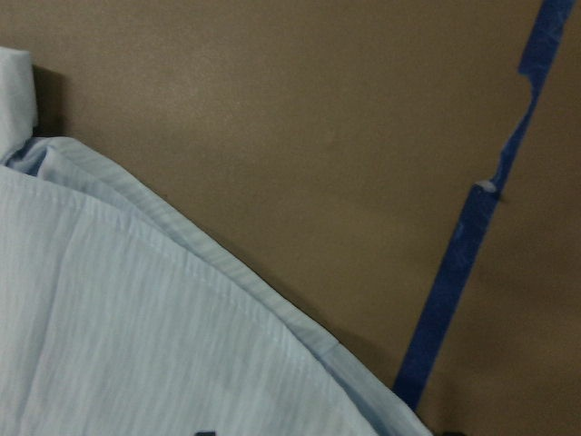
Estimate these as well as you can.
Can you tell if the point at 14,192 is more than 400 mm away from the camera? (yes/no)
no
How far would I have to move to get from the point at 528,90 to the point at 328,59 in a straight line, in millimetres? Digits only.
73
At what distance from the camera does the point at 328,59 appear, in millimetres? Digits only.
166
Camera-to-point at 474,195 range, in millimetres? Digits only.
149
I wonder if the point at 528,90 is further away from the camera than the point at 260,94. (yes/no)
no
